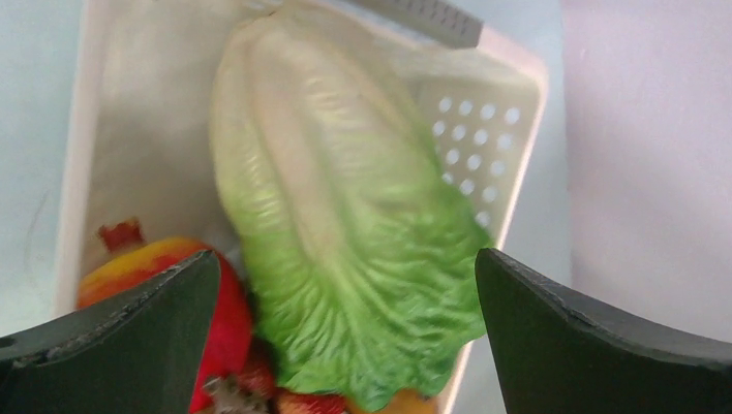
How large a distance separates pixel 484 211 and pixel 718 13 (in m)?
0.214

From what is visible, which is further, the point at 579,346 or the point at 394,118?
the point at 394,118

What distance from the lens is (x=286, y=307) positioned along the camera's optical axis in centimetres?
18.6

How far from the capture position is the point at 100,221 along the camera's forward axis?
19.4cm

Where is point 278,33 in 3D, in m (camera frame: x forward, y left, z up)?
(0.155, 0.031, 0.061)

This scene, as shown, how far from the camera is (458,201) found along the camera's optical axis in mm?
192

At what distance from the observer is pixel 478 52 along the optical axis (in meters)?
0.200

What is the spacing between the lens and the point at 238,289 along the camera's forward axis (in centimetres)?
18.8

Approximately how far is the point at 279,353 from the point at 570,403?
141 millimetres

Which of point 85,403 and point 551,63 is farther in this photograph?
point 551,63

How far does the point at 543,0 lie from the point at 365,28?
0.230 metres

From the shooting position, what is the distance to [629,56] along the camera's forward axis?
0.353 meters

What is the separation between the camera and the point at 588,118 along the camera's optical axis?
40.7 centimetres

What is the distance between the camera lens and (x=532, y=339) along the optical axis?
10.6 centimetres

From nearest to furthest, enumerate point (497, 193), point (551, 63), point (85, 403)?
point (85, 403) → point (497, 193) → point (551, 63)

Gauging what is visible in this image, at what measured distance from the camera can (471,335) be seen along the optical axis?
198 mm

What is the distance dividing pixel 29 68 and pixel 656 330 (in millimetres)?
215

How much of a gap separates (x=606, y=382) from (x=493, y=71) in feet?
0.601

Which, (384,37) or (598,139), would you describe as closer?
(384,37)

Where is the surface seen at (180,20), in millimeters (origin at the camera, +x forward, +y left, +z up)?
(191, 82, 82)

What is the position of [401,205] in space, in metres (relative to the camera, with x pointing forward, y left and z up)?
(0.177, -0.014, 0.000)

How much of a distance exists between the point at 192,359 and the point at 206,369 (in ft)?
0.148

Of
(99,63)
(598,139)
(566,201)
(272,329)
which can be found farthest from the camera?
(566,201)
